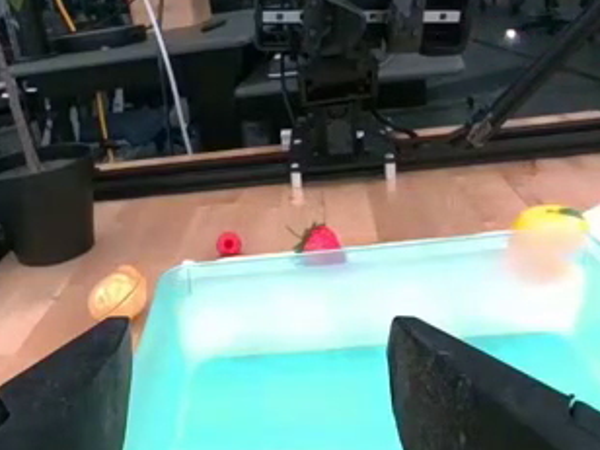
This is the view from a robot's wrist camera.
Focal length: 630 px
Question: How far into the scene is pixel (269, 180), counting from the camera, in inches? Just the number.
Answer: 30.3

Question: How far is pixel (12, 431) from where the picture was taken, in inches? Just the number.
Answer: 2.5

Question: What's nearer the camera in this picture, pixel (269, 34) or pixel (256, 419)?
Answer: pixel (256, 419)

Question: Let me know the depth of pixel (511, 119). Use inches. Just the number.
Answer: 31.9

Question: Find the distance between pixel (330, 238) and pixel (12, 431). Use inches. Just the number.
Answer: 18.3

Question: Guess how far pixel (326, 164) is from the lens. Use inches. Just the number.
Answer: 29.5

